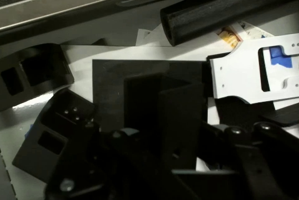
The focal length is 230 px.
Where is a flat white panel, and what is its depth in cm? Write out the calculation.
Position in the image: (235, 77)
Edge pixels: (266, 37), (274, 101)
Size in pixels = √((274 − 266)² + (101 − 37)²) = 64 px
True size ≈ 7.2 cm
Distance = focal length × true size / size in pixels = 230 × 7.2 / 64 = 25.9 cm
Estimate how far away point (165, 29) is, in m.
0.245
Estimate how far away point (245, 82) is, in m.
0.250
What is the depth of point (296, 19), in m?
0.260
